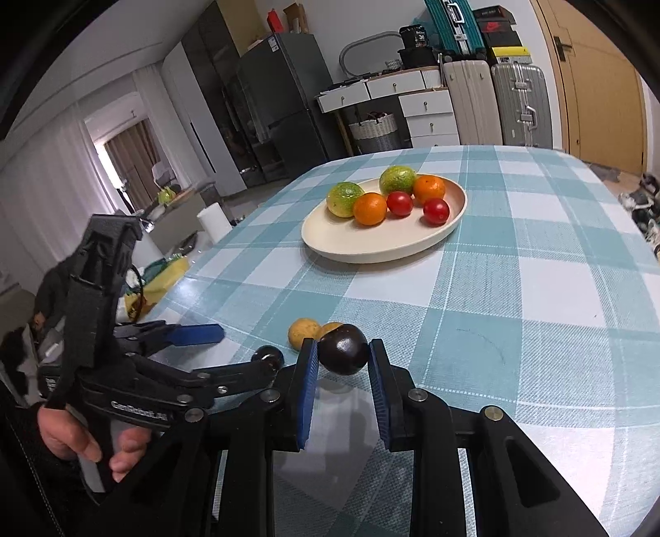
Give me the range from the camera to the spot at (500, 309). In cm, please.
16.0 cm
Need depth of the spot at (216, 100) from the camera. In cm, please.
193.6 cm
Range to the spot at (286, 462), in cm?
12.8 cm
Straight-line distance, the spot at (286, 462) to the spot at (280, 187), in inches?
102.6 in
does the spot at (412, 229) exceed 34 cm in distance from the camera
no
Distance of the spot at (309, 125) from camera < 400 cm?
yes
